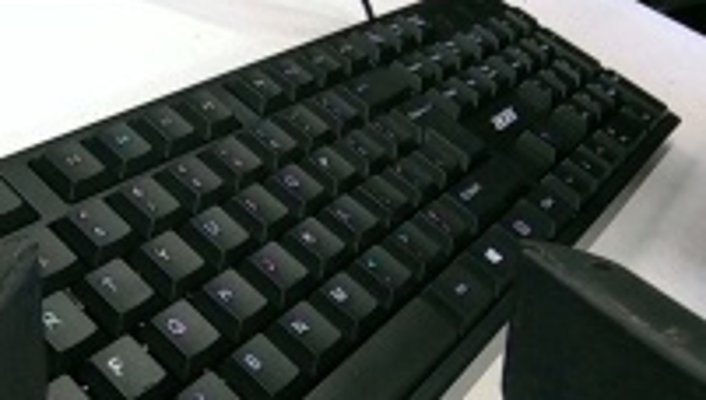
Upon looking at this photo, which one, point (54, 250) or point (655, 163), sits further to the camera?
point (655, 163)

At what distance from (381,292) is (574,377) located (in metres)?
0.132

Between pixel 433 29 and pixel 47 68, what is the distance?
0.180 m

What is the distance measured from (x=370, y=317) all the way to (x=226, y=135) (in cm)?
8.2

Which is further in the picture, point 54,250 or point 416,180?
point 416,180

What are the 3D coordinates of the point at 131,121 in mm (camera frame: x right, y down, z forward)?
(-69, -25, 231)

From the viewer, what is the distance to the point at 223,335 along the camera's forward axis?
188 millimetres

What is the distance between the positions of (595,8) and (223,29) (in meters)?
0.294

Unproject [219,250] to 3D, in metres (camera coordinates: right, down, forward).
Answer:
(-0.036, 0.014, 0.203)

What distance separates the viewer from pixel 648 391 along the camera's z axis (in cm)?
8.0

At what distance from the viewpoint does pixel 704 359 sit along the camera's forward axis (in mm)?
77

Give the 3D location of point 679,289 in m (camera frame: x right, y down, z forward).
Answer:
(0.125, 0.036, 0.322)

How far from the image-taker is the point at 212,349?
0.592ft

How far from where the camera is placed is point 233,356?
7.09 inches

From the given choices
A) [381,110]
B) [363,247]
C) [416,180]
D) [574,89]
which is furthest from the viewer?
[574,89]

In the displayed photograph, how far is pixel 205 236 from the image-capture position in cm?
20.5

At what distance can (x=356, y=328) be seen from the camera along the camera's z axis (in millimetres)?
207

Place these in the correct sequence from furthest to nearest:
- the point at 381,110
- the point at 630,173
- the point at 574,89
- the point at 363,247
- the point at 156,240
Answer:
the point at 574,89
the point at 630,173
the point at 381,110
the point at 363,247
the point at 156,240

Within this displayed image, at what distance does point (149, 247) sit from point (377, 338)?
0.065m

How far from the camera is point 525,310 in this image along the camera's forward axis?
0.098m

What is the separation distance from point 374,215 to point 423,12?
0.555 feet

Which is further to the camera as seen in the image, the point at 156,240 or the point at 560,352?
the point at 156,240

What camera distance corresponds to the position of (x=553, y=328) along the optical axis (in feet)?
0.305
